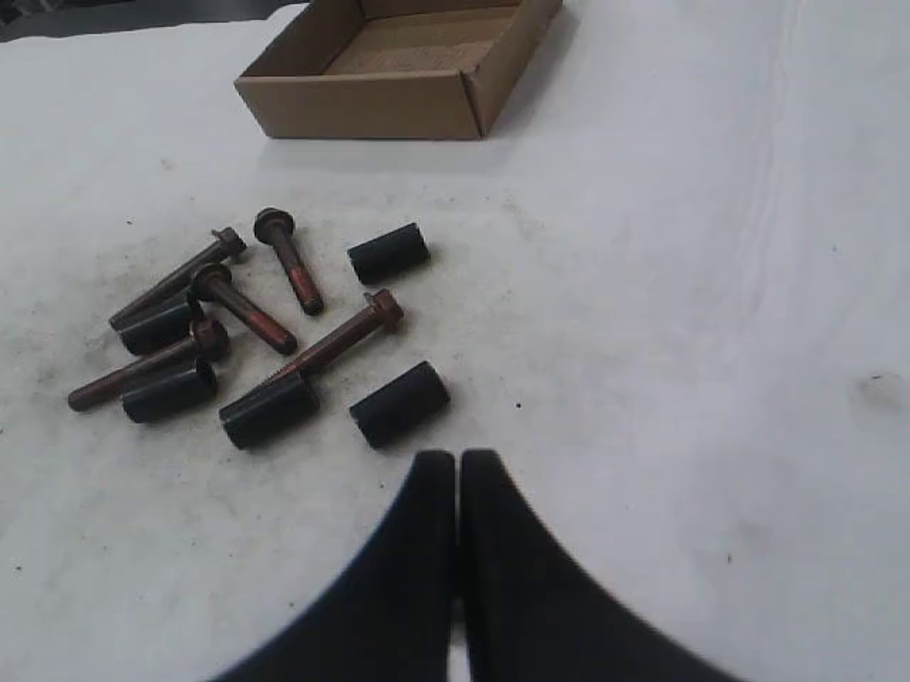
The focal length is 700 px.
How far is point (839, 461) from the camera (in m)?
0.209
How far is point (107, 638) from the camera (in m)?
0.238
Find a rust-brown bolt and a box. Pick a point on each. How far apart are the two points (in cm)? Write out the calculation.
Rust-brown bolt: pixel (206, 340), depth ~ 31.1 cm
Box: pixel (418, 43), depth ~ 47.3 cm
Offset in the image plane ~ 21.1 cm
Depth offset = 47.3 - 31.1 = 16.2 cm
Total distance = sqrt(offset in the image plane**2 + depth offset**2) = sqrt(21.1**2 + 16.2**2) = 26.6 cm
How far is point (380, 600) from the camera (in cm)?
7.4
